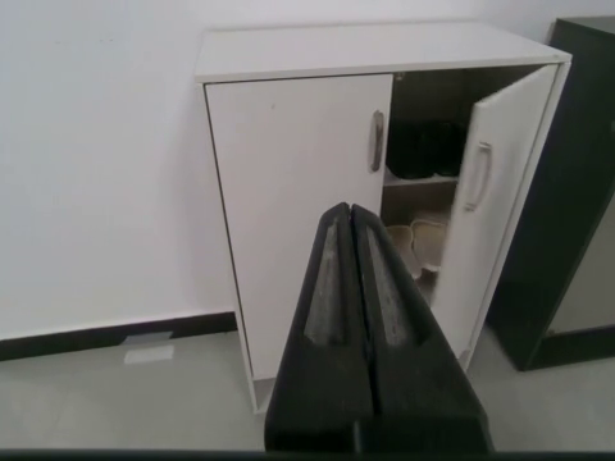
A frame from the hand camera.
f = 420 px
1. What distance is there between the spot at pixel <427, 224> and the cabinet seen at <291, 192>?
Around 15.2 inches.
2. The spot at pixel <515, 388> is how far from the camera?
38.6 inches from the camera.
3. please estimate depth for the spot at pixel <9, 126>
Depth: 29.0 inches.
